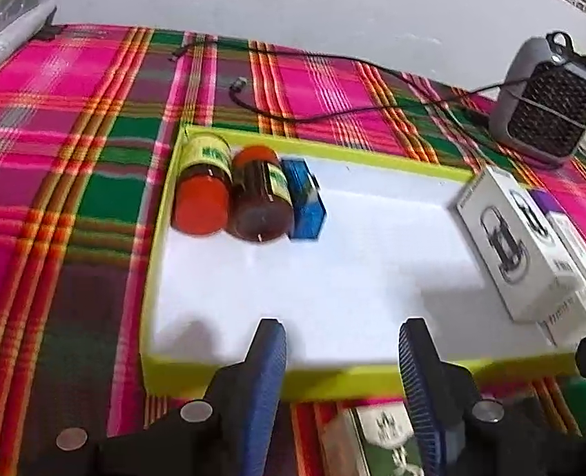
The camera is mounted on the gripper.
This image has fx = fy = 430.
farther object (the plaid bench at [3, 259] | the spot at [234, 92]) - the spot at [234, 92]
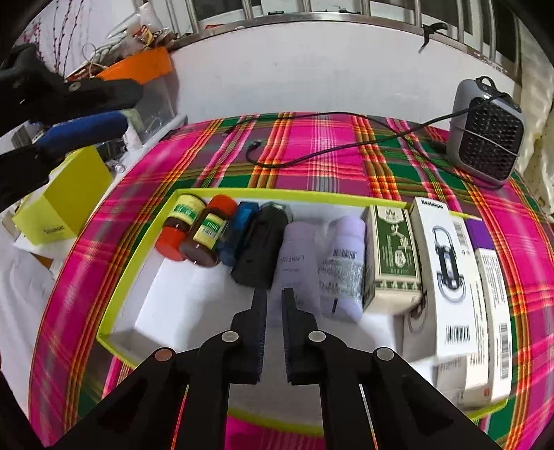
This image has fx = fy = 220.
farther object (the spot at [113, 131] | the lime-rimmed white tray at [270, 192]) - the lime-rimmed white tray at [270, 192]
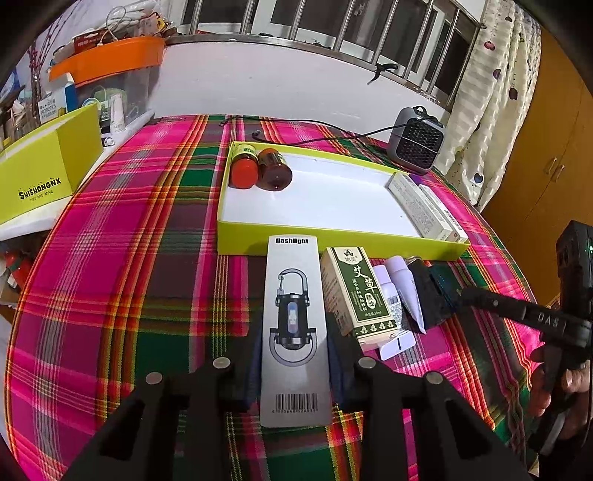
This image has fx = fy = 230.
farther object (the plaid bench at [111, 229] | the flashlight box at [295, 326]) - the plaid bench
